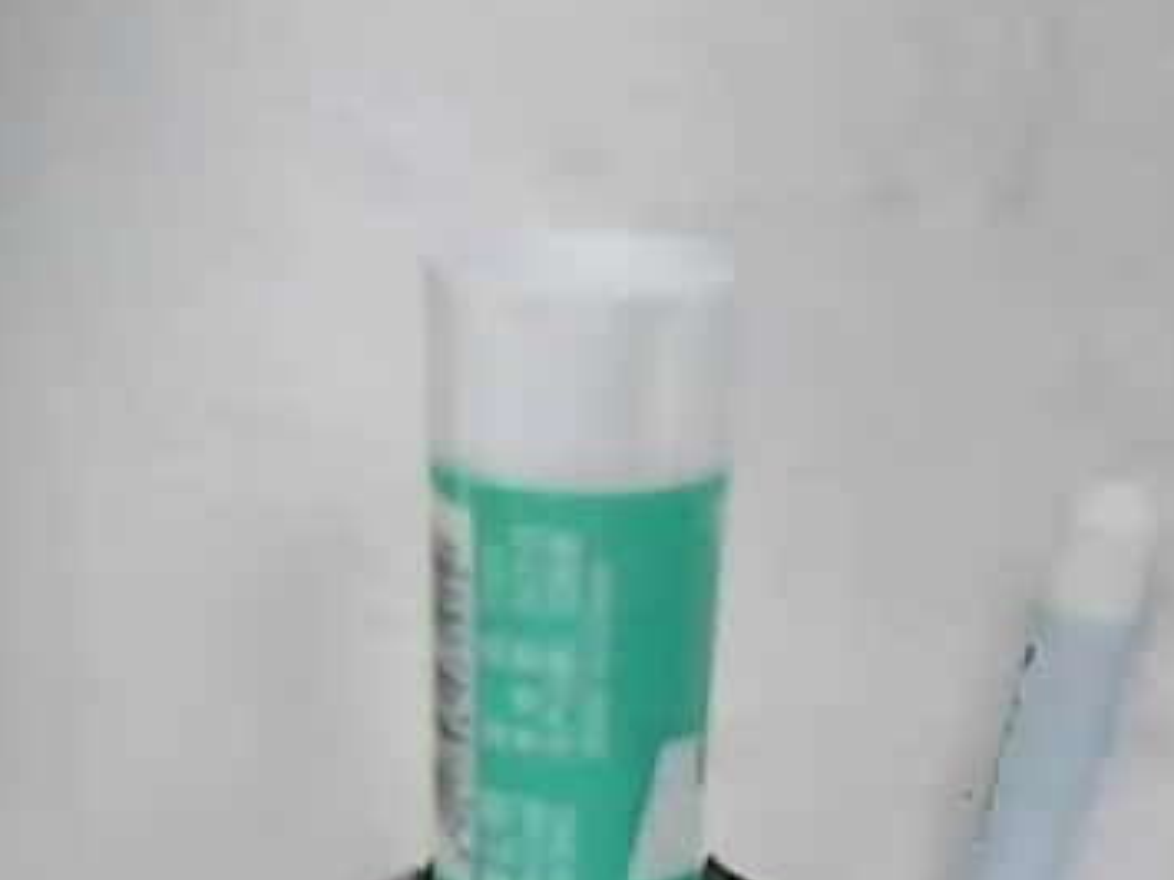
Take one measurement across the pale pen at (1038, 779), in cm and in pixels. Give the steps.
Real size: about 1.3 cm
Edges: (995, 768), (1097, 794)
Size in pixels = sqrt((1097 - 995)^2 + (794 - 768)^2) = 105 px
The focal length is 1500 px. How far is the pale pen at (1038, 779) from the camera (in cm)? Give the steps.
Depth = focal length * real size / size in pixels = 1500 * 1.3 / 105 = 18.6 cm
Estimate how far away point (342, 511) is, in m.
0.206
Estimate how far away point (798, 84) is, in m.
0.178
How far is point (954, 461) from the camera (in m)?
0.188
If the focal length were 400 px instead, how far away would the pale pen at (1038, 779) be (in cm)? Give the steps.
Depth = focal length * real size / size in pixels = 400 * 1.3 / 105 = 5.0 cm
